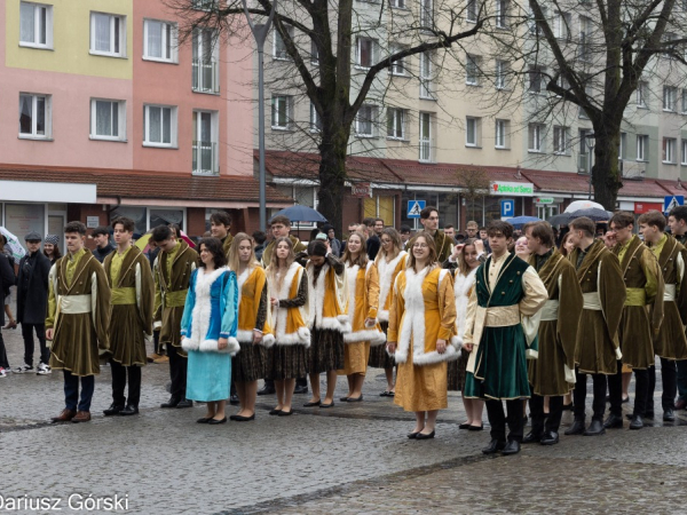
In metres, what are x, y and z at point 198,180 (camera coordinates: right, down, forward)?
(-4.84, -2.58, 44.21)

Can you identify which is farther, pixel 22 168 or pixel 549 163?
pixel 549 163

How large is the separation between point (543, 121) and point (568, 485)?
79.1 feet

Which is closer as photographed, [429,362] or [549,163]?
[429,362]

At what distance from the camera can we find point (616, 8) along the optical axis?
3096 centimetres

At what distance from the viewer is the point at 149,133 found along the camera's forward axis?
43.1 meters

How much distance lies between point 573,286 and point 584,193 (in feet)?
169

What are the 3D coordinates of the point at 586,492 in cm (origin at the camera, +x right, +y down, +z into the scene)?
(154, 149, 836)

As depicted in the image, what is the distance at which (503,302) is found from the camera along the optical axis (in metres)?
10.1

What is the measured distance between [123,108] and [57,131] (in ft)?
8.72

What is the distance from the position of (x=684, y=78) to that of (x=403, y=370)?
23480 millimetres

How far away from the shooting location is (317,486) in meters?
8.63

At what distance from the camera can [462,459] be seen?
32.1 feet

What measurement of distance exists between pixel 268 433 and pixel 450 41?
708 inches

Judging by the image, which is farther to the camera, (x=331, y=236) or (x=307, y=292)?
(x=331, y=236)

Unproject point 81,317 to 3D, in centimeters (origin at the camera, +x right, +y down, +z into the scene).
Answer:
(-243, 56, 1229)

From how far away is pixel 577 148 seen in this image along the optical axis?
64188mm

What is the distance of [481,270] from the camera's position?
33.7 ft

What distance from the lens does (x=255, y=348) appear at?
1233 cm

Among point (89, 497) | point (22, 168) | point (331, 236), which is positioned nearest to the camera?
point (89, 497)

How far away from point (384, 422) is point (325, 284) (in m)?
2.07

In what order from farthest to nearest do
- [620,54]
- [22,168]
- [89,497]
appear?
[22,168] > [620,54] > [89,497]

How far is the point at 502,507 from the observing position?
311 inches
